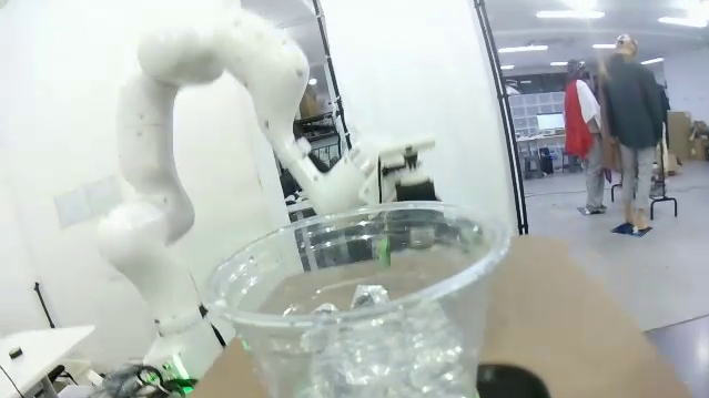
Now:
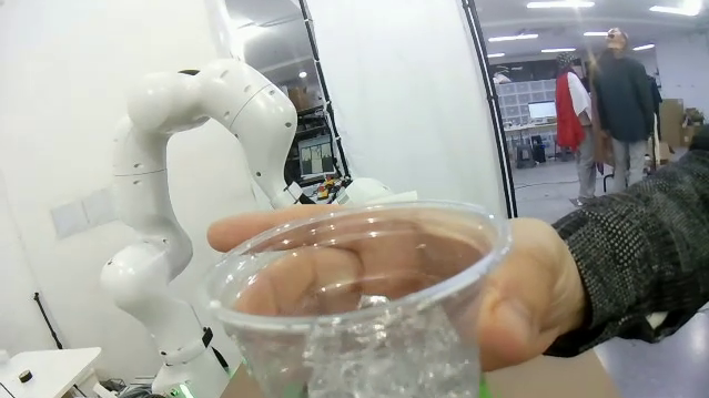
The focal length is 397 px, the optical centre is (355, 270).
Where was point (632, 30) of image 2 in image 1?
[641, 41]
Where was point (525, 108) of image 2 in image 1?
[533, 119]
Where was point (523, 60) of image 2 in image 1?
[532, 73]
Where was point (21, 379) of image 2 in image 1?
[11, 355]
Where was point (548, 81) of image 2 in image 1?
[557, 93]
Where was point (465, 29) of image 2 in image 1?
[476, 26]
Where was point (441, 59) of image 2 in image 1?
[452, 57]
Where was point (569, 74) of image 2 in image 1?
[578, 82]
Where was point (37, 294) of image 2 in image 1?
[37, 284]
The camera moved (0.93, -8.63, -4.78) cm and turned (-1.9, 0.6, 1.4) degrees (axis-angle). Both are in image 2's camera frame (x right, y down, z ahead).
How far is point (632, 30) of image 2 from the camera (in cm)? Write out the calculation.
Same point in image 1: (641, 41)
Lens distortion: too large to triangulate
Depth by eye ~ 432.6 cm
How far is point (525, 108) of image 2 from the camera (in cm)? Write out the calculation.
Same point in image 1: (533, 119)
Lens distortion: too large to triangulate
Depth by eye ~ 554.8 cm
